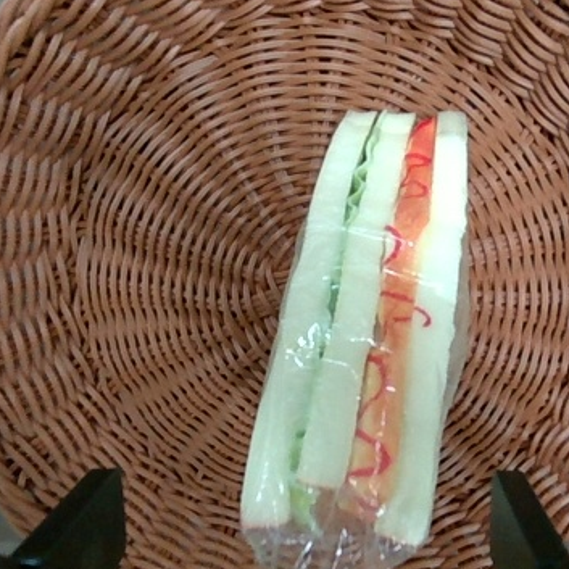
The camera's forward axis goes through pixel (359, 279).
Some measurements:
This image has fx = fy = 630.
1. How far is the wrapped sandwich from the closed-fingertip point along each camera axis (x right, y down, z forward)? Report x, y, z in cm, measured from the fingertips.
[1.3, -2.9, 0.6]
